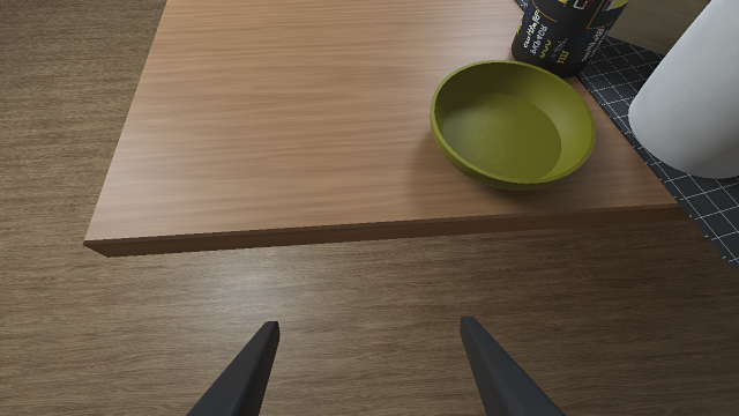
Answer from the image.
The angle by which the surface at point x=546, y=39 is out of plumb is 0 degrees.
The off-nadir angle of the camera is 28 degrees.
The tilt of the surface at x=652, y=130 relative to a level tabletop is 84 degrees.
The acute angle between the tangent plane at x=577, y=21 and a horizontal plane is 90 degrees.
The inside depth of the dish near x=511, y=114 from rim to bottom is 0.021 m.
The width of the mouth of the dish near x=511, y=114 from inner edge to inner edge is 0.104 m.
